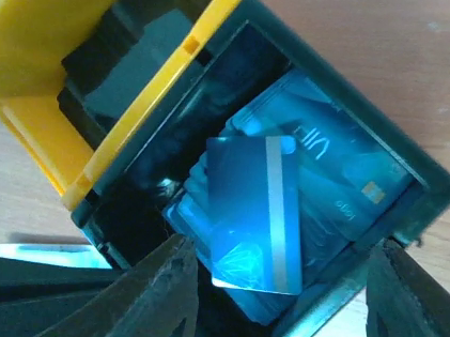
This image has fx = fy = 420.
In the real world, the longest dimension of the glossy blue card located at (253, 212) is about 0.08 m.
